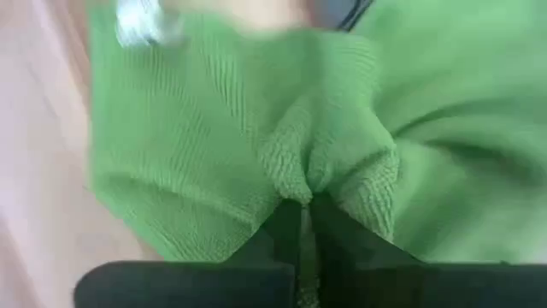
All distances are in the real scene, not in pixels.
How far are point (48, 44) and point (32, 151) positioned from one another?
48mm

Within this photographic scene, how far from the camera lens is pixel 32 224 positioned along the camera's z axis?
126mm

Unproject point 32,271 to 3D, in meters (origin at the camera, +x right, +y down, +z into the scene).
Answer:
(-0.114, 0.054, 0.129)

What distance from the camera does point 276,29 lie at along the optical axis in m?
0.13

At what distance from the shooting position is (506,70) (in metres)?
0.12

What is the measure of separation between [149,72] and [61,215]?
79mm

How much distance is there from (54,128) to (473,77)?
0.608 ft

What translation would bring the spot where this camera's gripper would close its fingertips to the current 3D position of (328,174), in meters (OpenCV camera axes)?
(0.009, -0.012, -0.007)

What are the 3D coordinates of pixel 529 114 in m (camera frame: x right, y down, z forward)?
(0.104, -0.017, 0.112)

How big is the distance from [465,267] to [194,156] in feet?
0.32

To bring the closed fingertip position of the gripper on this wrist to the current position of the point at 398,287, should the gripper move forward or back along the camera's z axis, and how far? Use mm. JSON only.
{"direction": "back", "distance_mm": 69}

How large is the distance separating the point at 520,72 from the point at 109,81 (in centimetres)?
17.3

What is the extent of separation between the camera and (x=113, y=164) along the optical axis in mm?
111

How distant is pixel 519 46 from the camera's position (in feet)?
0.39

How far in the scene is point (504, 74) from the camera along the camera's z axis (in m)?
0.12

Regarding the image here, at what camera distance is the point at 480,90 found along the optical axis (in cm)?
11.6

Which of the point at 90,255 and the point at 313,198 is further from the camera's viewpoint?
the point at 90,255

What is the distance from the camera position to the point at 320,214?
0.272 ft

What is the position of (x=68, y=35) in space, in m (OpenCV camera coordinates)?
(-0.090, -0.053, 0.119)

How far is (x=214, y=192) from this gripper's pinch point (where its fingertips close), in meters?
0.04

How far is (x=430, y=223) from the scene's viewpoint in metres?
0.11

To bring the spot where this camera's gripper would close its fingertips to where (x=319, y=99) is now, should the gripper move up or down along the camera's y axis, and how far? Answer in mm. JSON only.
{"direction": "up", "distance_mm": 40}

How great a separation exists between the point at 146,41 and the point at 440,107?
0.415 ft

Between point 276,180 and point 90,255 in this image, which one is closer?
point 276,180
